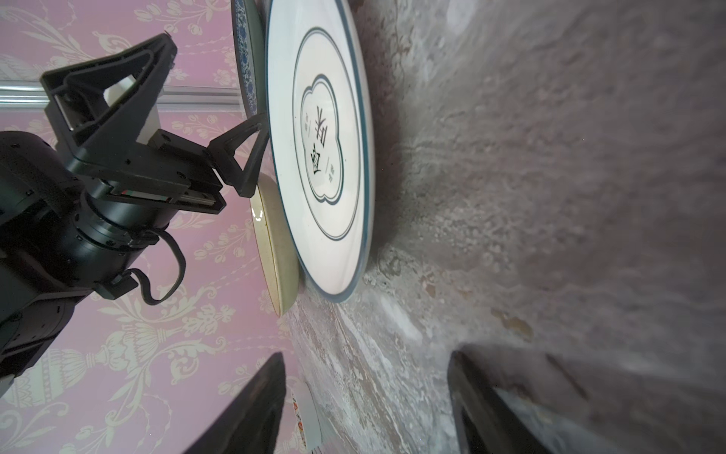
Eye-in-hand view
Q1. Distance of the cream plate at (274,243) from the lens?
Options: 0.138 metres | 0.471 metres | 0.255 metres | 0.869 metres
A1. 0.255 metres

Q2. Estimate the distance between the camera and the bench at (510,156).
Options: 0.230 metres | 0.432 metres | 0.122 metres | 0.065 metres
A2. 0.065 metres

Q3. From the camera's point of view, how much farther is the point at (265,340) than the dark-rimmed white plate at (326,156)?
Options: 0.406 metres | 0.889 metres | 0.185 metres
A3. 0.406 metres

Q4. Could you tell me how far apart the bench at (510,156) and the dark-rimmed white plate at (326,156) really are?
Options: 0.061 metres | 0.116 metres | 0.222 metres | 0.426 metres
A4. 0.116 metres

